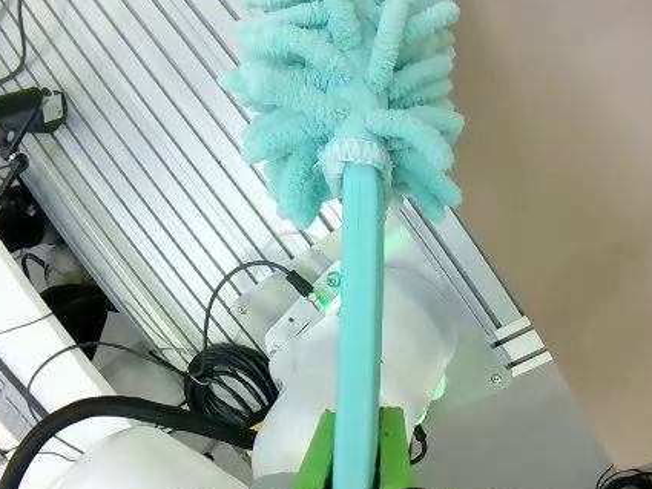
the duster at column 349, row 69 vs point column 54, row 204 closest: duster at column 349, row 69
shallower of point column 62, row 6 and point column 321, row 11: point column 321, row 11
the duster at column 349, row 69 to point column 72, row 388 dist (cm): 75.0
